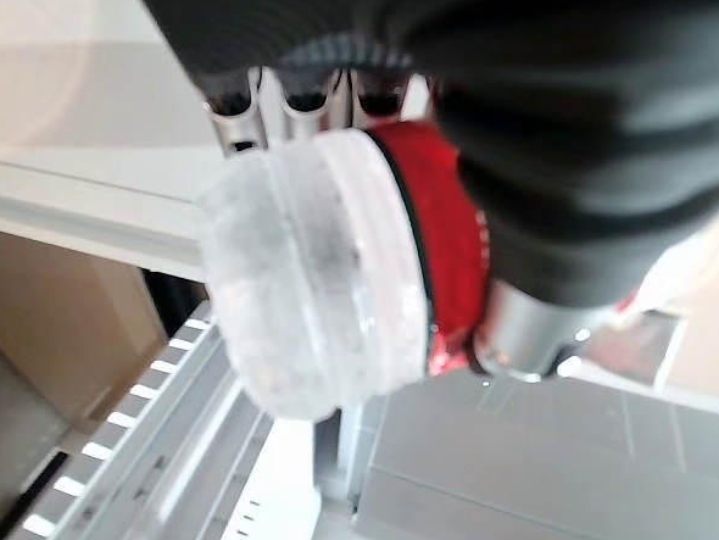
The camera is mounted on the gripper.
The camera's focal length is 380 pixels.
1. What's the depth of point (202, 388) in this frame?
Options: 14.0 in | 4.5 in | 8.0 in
14.0 in
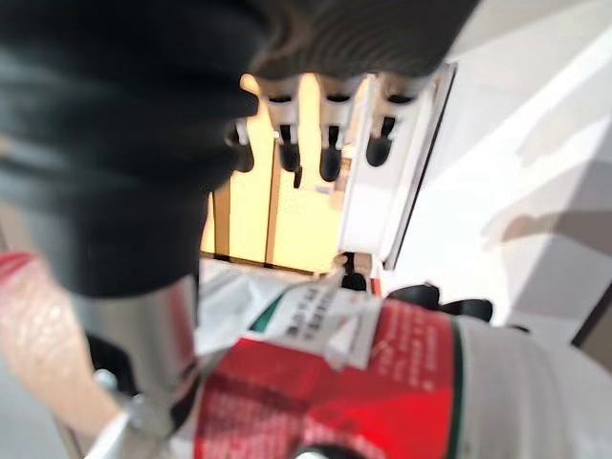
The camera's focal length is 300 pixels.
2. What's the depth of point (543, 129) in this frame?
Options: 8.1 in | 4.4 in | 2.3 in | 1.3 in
8.1 in
